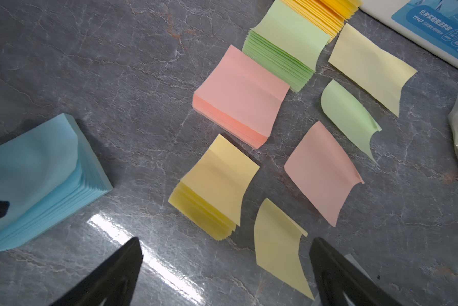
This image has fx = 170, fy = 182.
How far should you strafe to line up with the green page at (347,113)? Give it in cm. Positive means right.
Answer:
+14.1
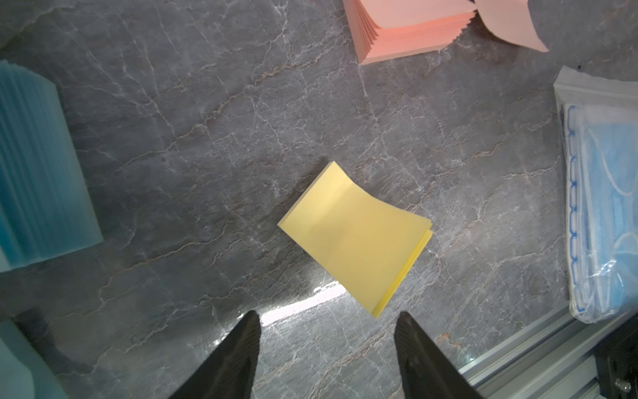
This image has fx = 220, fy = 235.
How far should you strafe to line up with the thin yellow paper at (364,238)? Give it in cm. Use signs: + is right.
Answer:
+2.2
